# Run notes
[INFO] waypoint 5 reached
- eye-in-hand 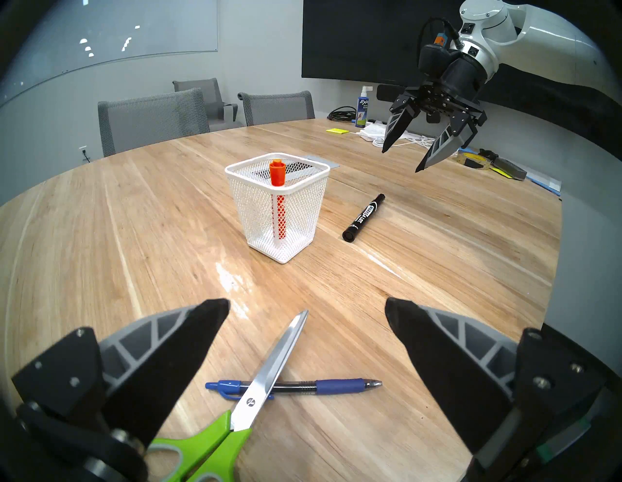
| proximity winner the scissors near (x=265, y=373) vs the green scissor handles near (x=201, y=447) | the green scissor handles |
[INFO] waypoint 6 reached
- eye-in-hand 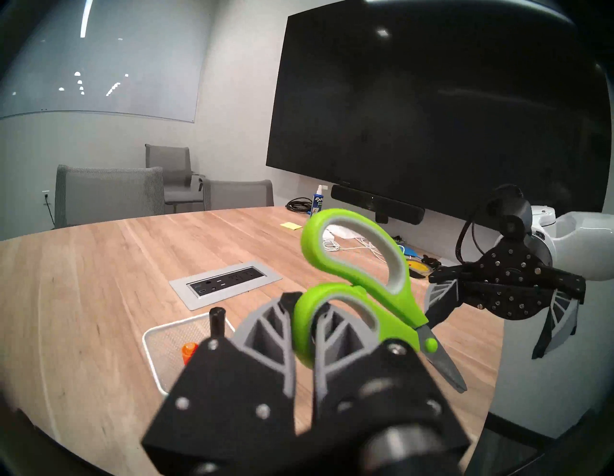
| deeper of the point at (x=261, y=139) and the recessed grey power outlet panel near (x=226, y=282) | the point at (x=261, y=139) |
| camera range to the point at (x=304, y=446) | 1.7 inches |
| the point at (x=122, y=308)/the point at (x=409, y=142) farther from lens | the point at (x=409, y=142) |
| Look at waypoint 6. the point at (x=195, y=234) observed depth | 30.8 inches |
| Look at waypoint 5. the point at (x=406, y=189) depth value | 20.4 inches |
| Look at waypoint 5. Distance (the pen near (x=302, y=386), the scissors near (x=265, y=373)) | 1.2 inches |
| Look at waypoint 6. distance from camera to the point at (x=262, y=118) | 65.9 inches |
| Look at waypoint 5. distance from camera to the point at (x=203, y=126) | 38.4 inches |
